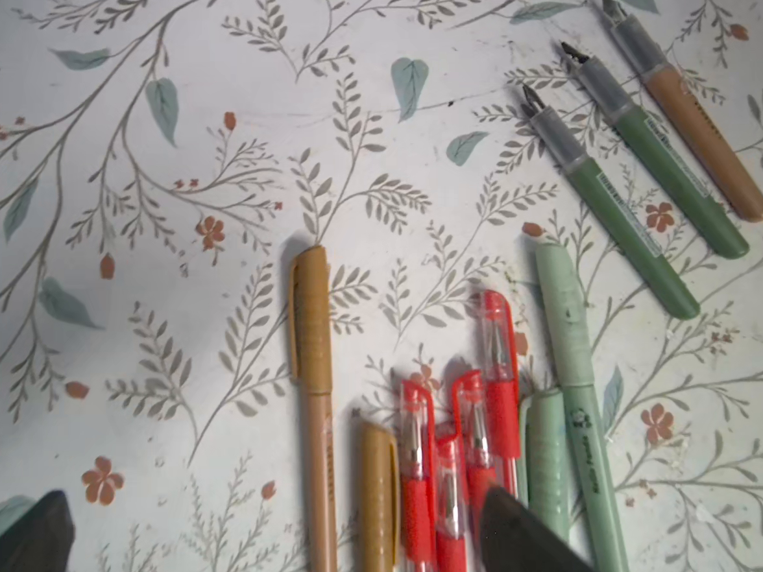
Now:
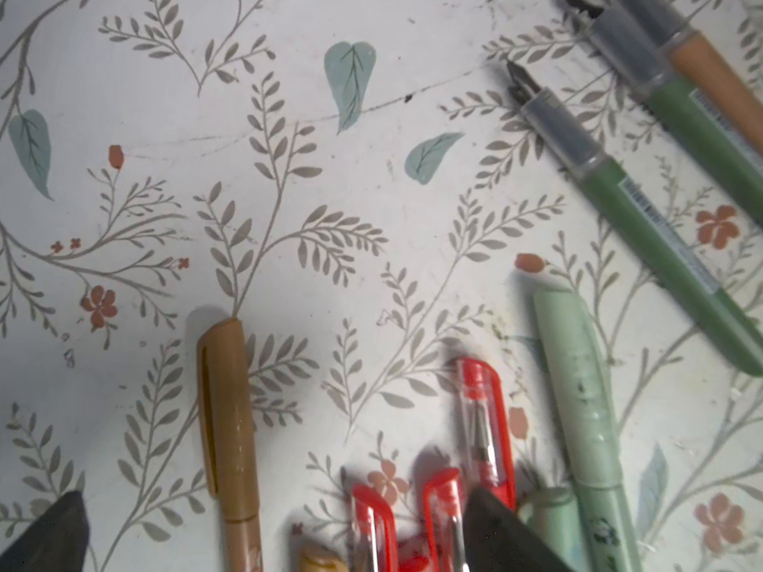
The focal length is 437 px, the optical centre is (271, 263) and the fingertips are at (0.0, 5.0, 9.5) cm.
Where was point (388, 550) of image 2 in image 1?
[429, 424]
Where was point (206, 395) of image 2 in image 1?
[295, 300]
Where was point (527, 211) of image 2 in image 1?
[532, 193]
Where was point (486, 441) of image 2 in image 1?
[500, 352]
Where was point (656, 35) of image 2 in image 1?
[623, 81]
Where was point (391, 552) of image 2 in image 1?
[431, 426]
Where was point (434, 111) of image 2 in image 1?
[468, 115]
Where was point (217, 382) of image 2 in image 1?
[303, 290]
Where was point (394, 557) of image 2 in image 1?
[432, 430]
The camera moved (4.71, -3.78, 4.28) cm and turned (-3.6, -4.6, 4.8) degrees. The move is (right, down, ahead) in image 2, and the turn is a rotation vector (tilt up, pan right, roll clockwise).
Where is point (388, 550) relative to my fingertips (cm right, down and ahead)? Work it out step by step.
Same point in image 1: (429, 424)
Lens distortion: small
With the camera's turn undone = (429, 424) rotated by (3.6, 4.6, -4.8) degrees = (478, 383)
Shift in y = 383 − 550 = -167 px
Pixels from centre = 383 − 263 = 120 px
Depth = (focal length × move down − pixels from centre × move ahead) ÷ shift = (437 × (-3.78) − 120 × 4.28) ÷ (-167) = (-1651.86 − 513.6) ÷ (-167) = -2165.46 ÷ (-167) = 13.0 cm
Right of the camera ≈ 3.5 cm
Down from the camera ≈ 8.0 cm
Offset = (right, down, depth) − fingertips = (3.5, 8.0, 13.0) − (0.0, 5.0, 9.5) = (3.5, 3.0, 3.5) cm
Would closing now pinch that exact spot? no
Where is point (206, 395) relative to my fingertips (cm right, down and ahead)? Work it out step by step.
Same point in image 1: (295, 300)
Lens distortion: small
With the camera's turn undone = (295, 300) rotated by (3.6, 4.6, -4.8) degrees = (332, 269)
Shift in x = 332 − 206 = 126 px
Pixels from centre = 332 − 271 = 61 px
Depth = (focal length × move right − pixels from centre × move ahead) ÷ shift = (437 × 4.71 − 61 × 4.28) ÷ 126 = (2058.27 − 261.08) ÷ 126 = 1797.19 ÷ 126 = 14.3 cm
Right of the camera ≈ -2.1 cm
Down from the camera ≈ 4.1 cm
Offset = (right, down, depth) − fingertips = (-2.1, 4.1, 14.3) − (0.0, 5.0, 9.5) = (-2.1, -0.9, 4.8) cm
Would closing now pinch that exact spot? no
